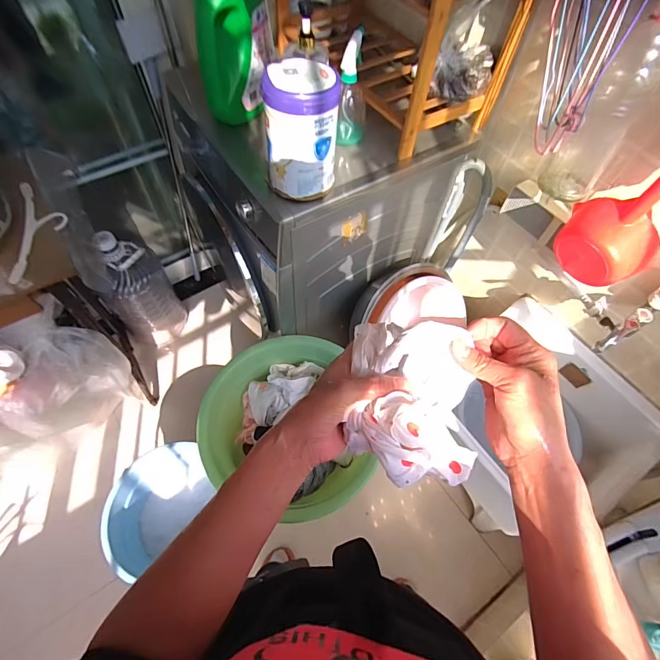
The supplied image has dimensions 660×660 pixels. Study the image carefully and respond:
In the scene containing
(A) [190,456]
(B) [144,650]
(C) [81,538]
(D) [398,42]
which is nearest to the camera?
(B) [144,650]

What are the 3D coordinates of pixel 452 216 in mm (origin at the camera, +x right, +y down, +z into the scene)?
(353, -327, 1117)

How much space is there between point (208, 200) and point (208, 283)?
2.723ft

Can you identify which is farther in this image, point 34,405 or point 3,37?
point 3,37

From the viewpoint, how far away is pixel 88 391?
117.4 cm

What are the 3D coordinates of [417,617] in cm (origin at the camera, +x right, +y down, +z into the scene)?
(8.3, 27.1, 36.6)

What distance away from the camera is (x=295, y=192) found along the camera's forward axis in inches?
29.04

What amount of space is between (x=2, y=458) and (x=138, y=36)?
4.122ft

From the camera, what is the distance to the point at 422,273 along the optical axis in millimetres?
1107

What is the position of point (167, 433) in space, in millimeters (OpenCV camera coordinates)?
(-591, 377, 1415)

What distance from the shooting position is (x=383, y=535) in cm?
125.4

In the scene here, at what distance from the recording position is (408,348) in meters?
0.34

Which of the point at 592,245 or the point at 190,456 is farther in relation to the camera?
the point at 190,456

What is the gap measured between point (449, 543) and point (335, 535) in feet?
1.19

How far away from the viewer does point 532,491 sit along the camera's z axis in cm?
30.3

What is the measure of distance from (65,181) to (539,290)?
1241 millimetres

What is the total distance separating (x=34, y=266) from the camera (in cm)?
78.6

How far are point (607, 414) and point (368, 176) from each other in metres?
0.85

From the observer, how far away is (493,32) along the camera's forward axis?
0.81 metres

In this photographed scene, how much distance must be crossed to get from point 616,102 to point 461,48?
39.7cm

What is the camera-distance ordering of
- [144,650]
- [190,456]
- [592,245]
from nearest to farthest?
[144,650] < [592,245] < [190,456]

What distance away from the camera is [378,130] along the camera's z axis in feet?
2.90

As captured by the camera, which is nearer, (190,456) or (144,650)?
(144,650)
